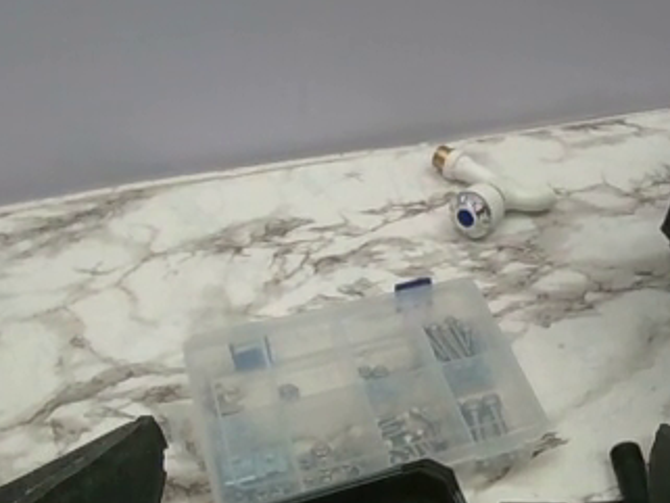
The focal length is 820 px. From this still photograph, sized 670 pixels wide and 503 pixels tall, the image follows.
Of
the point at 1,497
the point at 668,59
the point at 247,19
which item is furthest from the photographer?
the point at 668,59

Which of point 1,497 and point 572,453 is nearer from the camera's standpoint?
point 1,497

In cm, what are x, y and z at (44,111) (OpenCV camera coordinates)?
(-21.6, -10.3, 66.2)

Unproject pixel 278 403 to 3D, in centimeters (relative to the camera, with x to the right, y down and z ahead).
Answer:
(-3.4, 9.5, 50.7)

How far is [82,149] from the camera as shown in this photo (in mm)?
690

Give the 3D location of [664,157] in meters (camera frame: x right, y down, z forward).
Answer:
(0.301, -0.087, 0.729)

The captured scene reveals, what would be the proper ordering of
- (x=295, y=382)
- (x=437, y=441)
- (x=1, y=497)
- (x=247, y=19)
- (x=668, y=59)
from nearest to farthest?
(x=1, y=497)
(x=437, y=441)
(x=295, y=382)
(x=247, y=19)
(x=668, y=59)

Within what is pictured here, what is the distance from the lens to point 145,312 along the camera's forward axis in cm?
61.3

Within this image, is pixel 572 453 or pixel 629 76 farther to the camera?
pixel 629 76

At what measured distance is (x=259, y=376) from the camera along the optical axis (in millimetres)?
523

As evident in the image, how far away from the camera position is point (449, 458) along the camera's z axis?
46.7cm

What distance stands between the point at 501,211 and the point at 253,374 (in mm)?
248

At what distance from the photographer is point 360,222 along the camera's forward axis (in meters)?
0.68

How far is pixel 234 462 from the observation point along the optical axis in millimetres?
472

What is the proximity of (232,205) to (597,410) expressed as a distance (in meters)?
0.34

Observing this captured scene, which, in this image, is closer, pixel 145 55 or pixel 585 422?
pixel 585 422

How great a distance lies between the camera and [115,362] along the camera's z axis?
579mm

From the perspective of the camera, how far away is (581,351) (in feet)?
1.86

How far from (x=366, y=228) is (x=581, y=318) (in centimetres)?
18.8

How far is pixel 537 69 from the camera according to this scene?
728 millimetres

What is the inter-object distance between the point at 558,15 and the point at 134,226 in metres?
0.39

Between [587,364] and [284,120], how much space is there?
0.33 m

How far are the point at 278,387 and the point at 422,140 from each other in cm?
32.3
